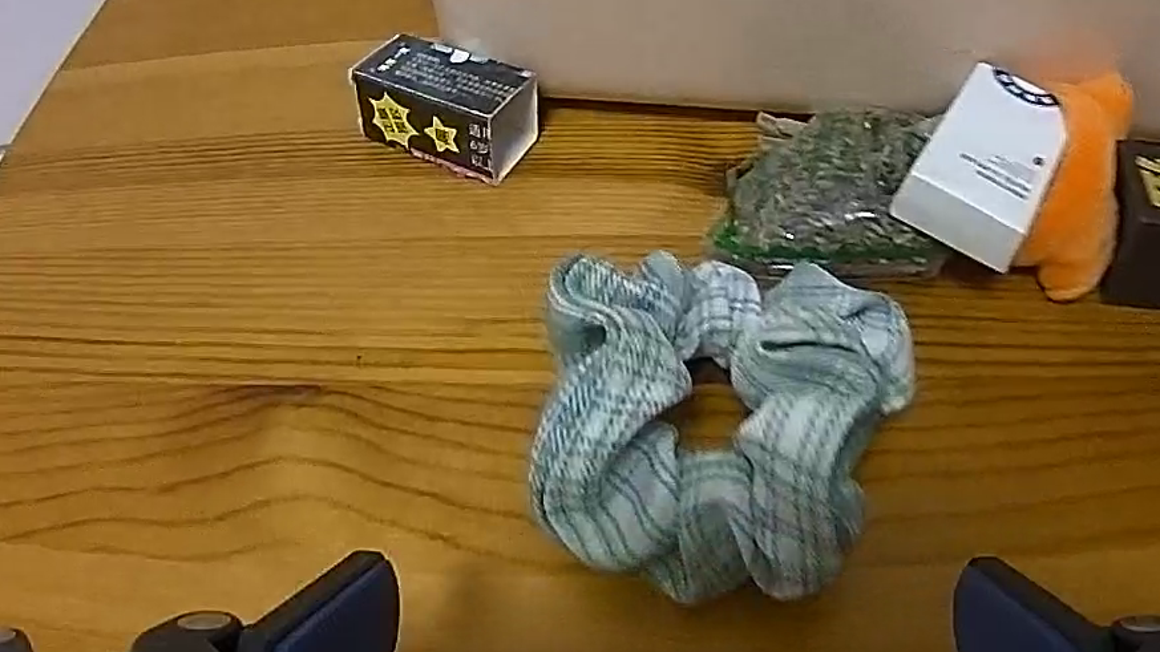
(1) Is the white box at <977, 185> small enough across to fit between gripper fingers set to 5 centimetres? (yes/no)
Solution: yes
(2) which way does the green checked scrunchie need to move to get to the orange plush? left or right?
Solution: right
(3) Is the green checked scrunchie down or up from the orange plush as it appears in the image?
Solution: down
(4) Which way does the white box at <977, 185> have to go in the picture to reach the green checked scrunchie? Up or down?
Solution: down
